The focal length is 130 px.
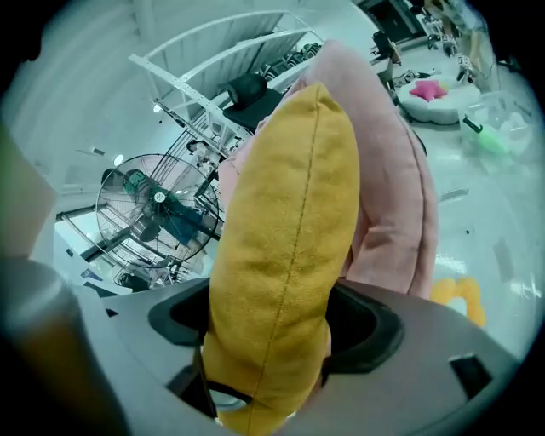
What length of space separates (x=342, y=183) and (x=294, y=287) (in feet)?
0.193

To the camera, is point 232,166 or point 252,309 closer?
point 252,309

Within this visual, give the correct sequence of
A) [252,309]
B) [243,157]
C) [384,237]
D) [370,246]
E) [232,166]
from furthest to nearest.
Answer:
[232,166]
[243,157]
[370,246]
[384,237]
[252,309]

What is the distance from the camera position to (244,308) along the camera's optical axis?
0.058 metres

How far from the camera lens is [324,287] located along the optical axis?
0.200 ft

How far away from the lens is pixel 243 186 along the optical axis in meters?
0.068

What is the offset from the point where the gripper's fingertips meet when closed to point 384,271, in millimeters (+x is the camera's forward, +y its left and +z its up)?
(15, -149, -16)

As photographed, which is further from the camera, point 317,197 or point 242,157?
point 242,157

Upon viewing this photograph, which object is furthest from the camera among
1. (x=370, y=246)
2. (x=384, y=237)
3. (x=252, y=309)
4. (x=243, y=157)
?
(x=243, y=157)

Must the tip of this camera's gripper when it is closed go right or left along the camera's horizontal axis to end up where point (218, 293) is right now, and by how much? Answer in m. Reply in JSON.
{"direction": "left", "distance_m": 0.022}

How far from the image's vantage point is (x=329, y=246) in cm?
6.2

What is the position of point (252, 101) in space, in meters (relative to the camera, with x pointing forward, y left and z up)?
(0.527, 0.090, 0.583)

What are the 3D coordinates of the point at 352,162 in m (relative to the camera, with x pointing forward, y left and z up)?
(0.064, -0.048, 0.031)

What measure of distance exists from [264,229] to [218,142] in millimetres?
1307

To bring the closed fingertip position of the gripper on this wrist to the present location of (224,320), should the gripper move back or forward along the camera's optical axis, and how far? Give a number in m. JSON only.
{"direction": "back", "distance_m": 0.047}

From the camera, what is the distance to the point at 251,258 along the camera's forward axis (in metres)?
0.061

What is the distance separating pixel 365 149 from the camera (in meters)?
0.133

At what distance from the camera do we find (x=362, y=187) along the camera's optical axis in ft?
0.521

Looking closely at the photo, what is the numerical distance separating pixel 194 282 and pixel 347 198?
0.098 m

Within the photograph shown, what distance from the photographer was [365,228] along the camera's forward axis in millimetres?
168

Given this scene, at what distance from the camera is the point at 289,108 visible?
6.2cm

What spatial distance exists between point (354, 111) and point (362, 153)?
0.202 ft

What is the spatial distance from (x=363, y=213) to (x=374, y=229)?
0.033 metres

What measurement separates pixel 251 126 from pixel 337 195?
54.2 centimetres

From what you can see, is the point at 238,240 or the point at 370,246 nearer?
the point at 238,240

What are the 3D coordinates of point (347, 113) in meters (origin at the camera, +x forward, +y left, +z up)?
(0.139, -0.112, 0.147)

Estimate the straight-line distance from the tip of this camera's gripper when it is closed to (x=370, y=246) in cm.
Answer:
15.7
